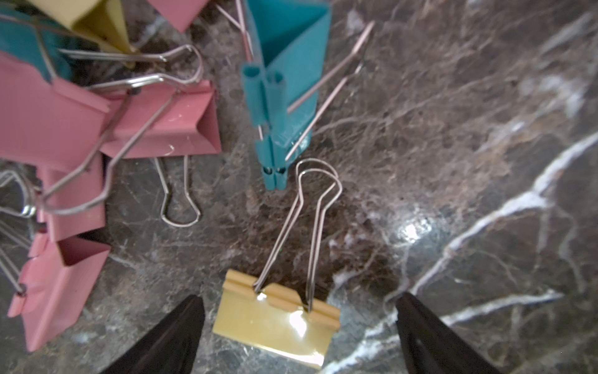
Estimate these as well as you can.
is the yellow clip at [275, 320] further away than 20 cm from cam nope
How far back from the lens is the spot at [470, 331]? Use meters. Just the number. 0.103
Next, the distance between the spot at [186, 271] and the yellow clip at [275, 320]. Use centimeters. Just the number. 5.4
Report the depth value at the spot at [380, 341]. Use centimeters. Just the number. 10.8
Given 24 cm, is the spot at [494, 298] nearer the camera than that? yep
